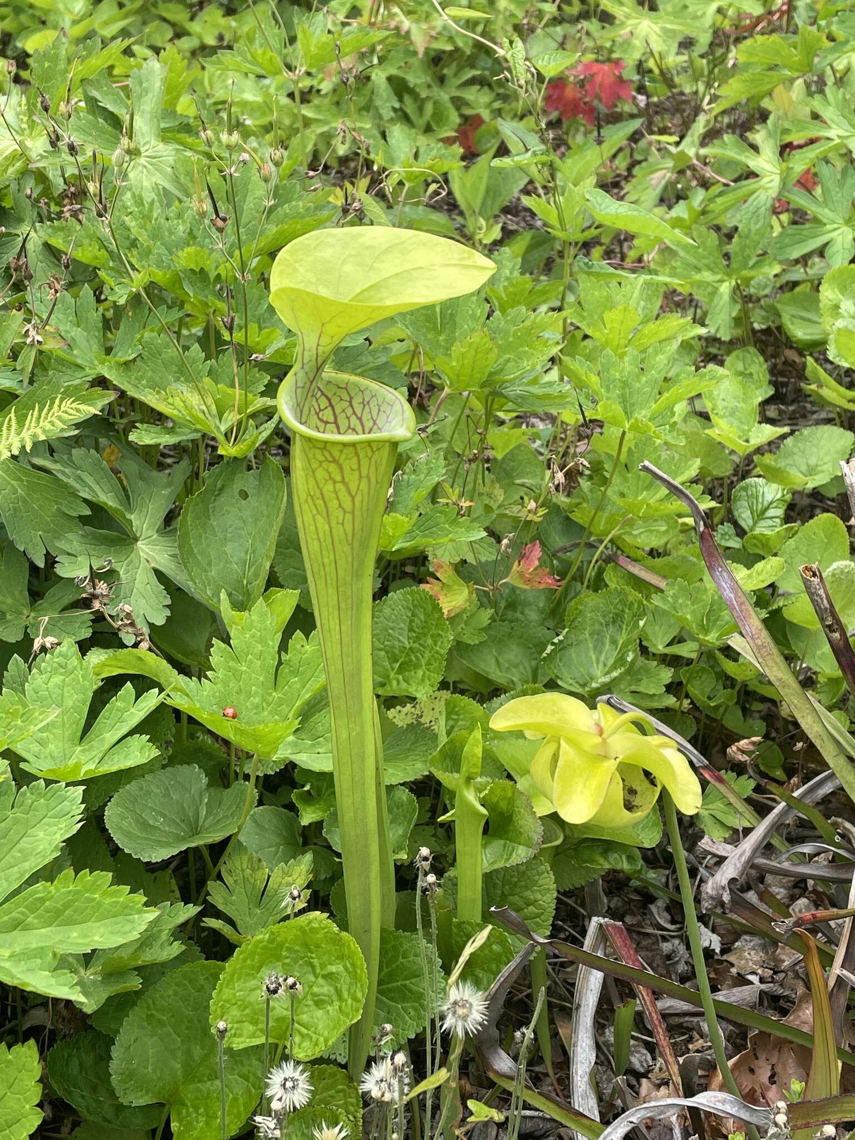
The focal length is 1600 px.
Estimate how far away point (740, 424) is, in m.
1.389
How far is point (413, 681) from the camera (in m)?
1.086
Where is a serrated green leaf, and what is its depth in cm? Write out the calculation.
Pixel: (255, 677)
Opposite edges: (227, 739), (296, 591)
Size in pixels = sqrt((296 - 227)^2 + (739 - 591)^2) = 163 px
True size: about 9.7 cm
Depth = focal length * true size / size in pixels = 1600 * 9.7 / 163 = 95.2 cm
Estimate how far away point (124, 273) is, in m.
1.173
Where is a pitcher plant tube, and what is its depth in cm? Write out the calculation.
Pixel: (350, 512)
Opposite edges: (350, 1071), (356, 232)
Size in pixels = sqrt((356 - 350)^2 + (1071 - 232)^2) = 839 px
True size: about 44.2 cm
Depth = focal length * true size / size in pixels = 1600 * 44.2 / 839 = 84.3 cm
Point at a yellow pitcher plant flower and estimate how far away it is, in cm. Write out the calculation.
Pixel: (598, 759)
Opposite edges: (495, 714), (698, 807)
Size in pixels = sqrt((698 - 495)^2 + (807 - 714)^2) = 223 px
True size: about 12.3 cm
Depth = focal length * true size / size in pixels = 1600 * 12.3 / 223 = 88.3 cm
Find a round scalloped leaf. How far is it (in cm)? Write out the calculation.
Pixel: (316, 977)
Opposite edges: (211, 1022), (362, 956)
Size in pixels = sqrt((362 - 211)^2 + (1022 - 956)^2) = 165 px
True size: about 9.4 cm
Depth = focal length * true size / size in pixels = 1600 * 9.4 / 165 = 91.2 cm
